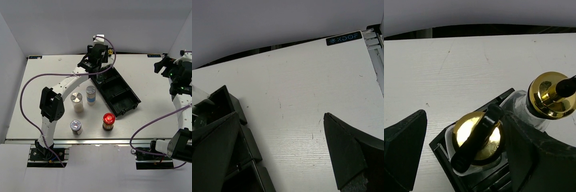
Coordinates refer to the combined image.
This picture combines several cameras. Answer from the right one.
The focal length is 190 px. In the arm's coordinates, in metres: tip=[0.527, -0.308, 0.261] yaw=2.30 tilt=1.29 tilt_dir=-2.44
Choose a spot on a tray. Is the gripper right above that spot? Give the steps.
Tray: at (440, 145)
Where the gripper would land: (459, 149)
Offset right in the image ≈ -0.034 m
Offset up in the image ≈ 0.002 m
Image right, in the arm's axes = (cos(yaw), sin(yaw)) = (cos(2.30), sin(2.30)) = (-0.666, 0.746)
Image up, in the arm's axes = (-sin(yaw), cos(yaw)) = (-0.746, -0.666)
Move = offset right × image right + offset up × image up = -0.034 × (-0.666, 0.746) + 0.002 × (-0.746, -0.666) = (0.021, -0.027) m
Target = tip + move = (0.527, -0.308) + (0.021, -0.027) = (0.548, -0.335) m
Distance to move = √(0.021² + (-0.027)²) = 0.034 m
Lined up (within 0.02 m)? 0.034 ≥ 0.02, so no
